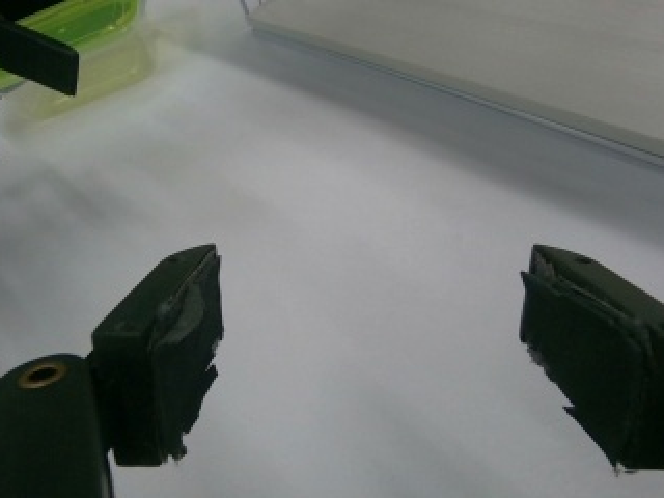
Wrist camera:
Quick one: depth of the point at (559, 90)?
24.3 cm.
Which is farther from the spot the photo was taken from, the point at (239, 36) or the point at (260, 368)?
The point at (239, 36).
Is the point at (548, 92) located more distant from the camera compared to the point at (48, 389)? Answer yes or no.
Yes.
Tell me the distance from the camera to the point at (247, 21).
40.5 cm.
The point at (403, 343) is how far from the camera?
20.3 cm.
